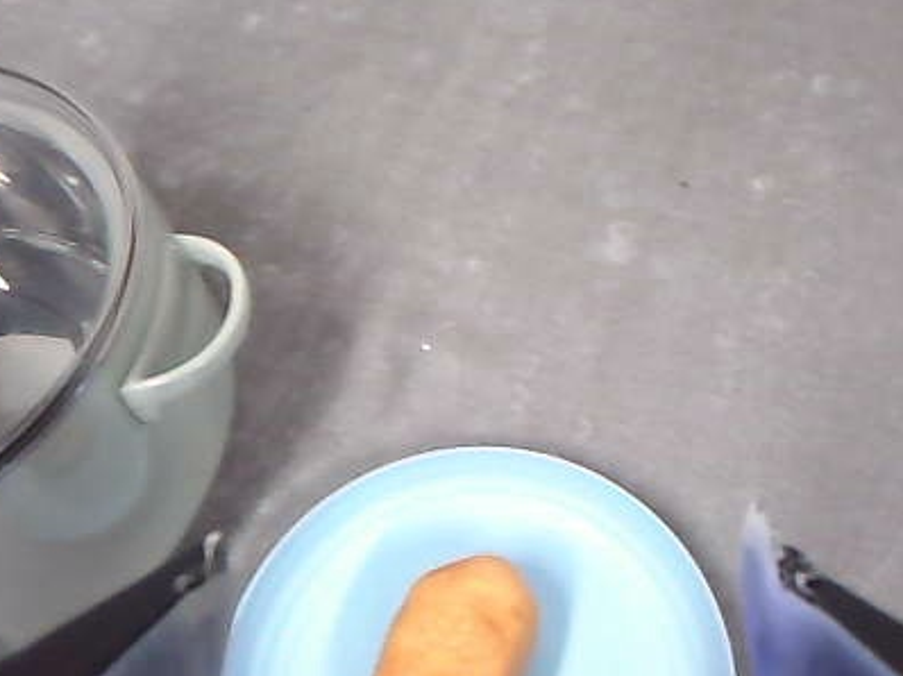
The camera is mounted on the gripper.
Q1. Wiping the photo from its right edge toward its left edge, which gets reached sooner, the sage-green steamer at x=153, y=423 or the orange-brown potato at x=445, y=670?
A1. the orange-brown potato

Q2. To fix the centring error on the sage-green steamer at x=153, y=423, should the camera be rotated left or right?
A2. left

